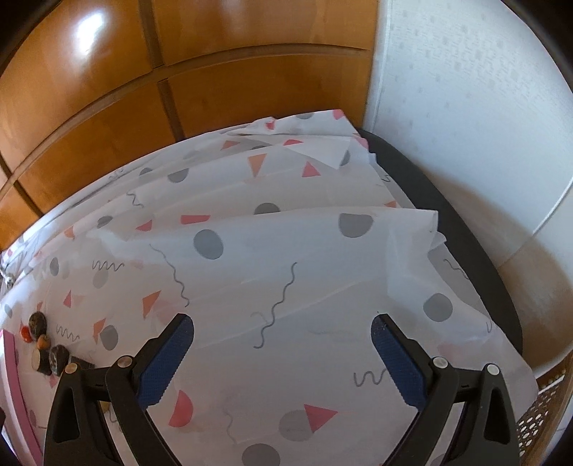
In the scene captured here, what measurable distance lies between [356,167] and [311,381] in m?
0.279

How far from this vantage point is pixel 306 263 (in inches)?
7.83

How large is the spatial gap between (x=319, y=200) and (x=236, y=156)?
0.125m

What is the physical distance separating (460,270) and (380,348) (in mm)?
213

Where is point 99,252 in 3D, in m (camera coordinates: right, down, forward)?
(-0.259, 0.003, 0.233)

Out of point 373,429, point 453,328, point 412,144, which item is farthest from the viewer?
point 412,144

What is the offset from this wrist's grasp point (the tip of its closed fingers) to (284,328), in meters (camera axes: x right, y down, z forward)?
(0.001, 0.031, 0.055)

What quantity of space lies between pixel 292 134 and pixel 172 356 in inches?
12.50

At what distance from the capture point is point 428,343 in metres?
0.165

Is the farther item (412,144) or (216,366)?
(412,144)

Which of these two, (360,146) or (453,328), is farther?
(360,146)

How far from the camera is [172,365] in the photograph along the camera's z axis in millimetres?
80

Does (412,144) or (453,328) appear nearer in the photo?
(453,328)

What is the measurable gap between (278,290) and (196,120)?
0.315m

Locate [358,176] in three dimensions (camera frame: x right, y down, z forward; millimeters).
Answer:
(109, -104, 286)

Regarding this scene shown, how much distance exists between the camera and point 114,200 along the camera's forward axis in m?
0.240

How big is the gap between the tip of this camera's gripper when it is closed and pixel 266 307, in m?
0.068

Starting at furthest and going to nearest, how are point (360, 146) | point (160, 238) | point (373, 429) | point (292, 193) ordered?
point (360, 146) > point (292, 193) > point (160, 238) > point (373, 429)

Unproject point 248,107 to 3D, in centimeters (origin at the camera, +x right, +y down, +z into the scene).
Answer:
(-5.9, -24.9, 32.3)

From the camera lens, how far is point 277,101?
33.0 centimetres

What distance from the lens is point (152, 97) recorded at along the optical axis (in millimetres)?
240

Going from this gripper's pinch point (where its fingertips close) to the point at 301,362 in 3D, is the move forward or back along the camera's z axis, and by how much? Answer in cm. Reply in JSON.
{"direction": "forward", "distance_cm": 4.0}

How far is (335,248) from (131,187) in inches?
12.74

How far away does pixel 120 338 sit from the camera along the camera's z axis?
0.176 metres

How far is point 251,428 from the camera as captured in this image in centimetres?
13.8

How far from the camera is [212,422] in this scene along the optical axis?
0.456 ft

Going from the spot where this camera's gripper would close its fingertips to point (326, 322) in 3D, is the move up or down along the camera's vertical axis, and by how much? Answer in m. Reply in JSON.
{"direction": "down", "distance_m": 0.027}
